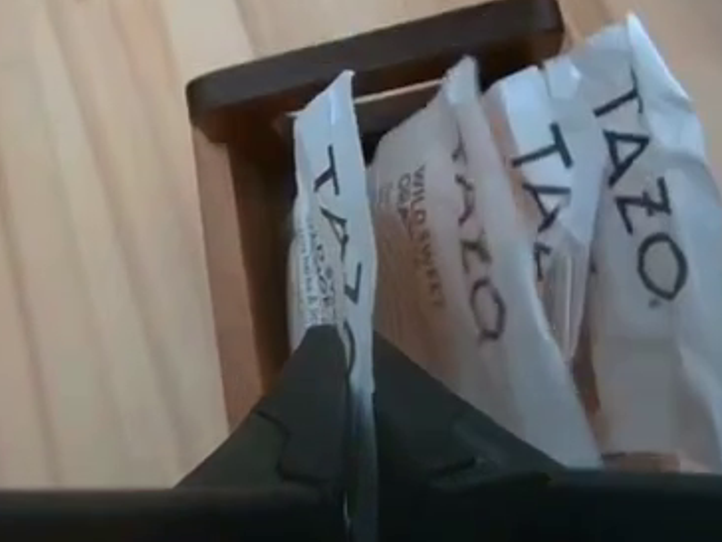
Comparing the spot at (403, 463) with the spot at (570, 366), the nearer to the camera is the spot at (403, 463).
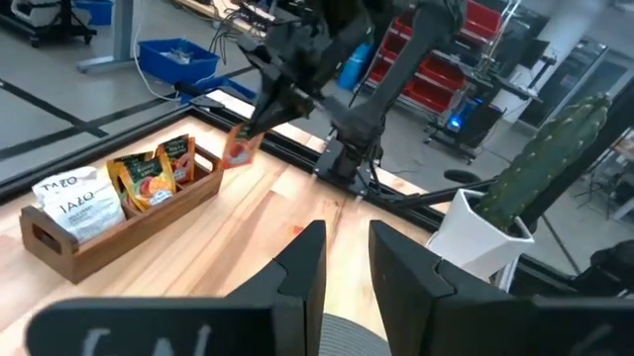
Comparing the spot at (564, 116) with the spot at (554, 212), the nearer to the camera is the spot at (564, 116).
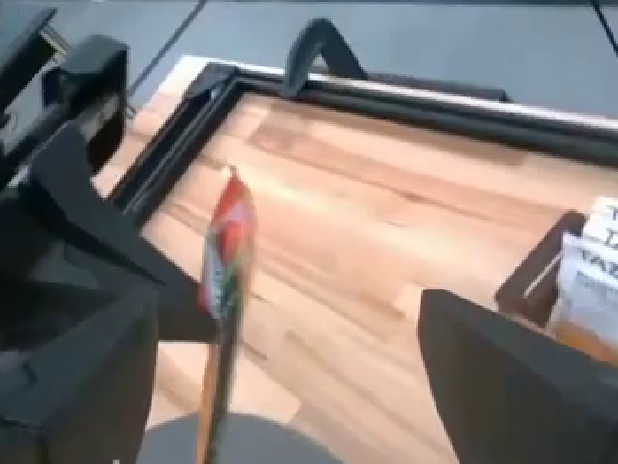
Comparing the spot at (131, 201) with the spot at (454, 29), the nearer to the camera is the spot at (131, 201).
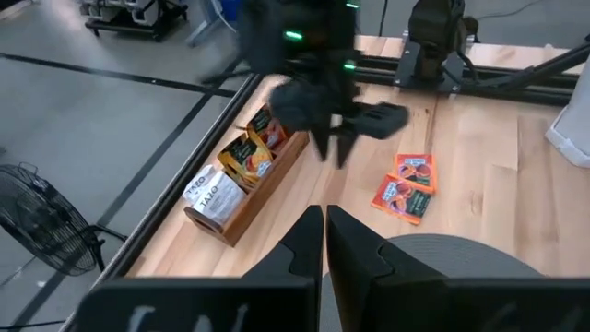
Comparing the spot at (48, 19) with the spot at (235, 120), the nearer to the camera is the spot at (235, 120).
